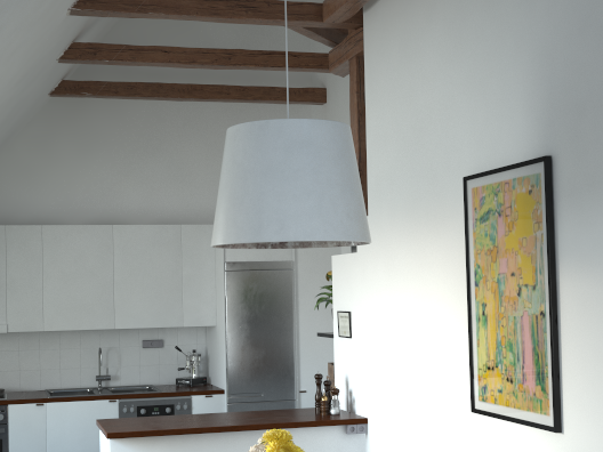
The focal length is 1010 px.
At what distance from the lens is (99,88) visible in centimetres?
883

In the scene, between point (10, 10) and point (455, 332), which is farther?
point (455, 332)

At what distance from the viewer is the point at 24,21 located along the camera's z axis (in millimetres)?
5204

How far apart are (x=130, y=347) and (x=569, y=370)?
564 cm

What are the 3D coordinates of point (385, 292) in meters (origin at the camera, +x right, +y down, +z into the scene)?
(0.52, 0.41, 6.25)

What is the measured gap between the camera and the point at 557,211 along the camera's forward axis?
14.2ft

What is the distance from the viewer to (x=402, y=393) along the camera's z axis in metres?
5.99

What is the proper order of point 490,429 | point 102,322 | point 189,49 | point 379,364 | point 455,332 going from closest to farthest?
point 490,429 → point 455,332 → point 379,364 → point 189,49 → point 102,322

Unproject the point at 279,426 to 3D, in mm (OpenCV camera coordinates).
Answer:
(-142, 1271, 6381)

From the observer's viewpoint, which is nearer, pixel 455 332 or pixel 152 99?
pixel 455 332

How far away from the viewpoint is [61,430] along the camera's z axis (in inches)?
324

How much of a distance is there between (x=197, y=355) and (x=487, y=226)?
15.8 feet

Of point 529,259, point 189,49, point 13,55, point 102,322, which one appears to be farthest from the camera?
point 102,322

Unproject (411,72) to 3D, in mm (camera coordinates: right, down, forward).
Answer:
(631, -880, 5858)

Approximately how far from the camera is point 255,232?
13.4 feet

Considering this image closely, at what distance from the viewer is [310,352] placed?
29.2 ft

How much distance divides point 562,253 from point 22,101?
464 centimetres

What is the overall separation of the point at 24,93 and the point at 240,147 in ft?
11.8

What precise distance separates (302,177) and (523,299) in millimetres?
1208

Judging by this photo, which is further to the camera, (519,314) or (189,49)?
(189,49)

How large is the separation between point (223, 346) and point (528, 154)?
4.66 meters

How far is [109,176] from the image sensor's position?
30.3 ft

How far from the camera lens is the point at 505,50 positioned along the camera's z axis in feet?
15.7
